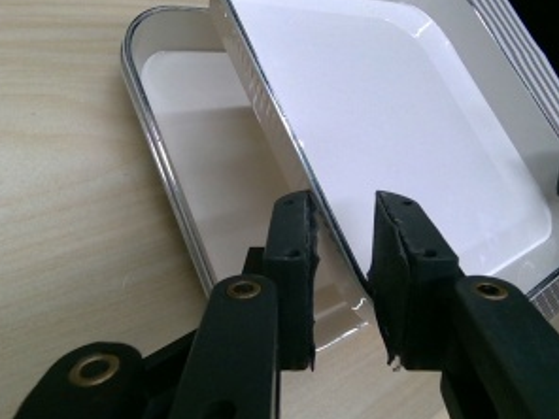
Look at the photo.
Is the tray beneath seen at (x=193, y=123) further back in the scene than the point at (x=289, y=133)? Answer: yes
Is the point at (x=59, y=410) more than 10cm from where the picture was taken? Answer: no
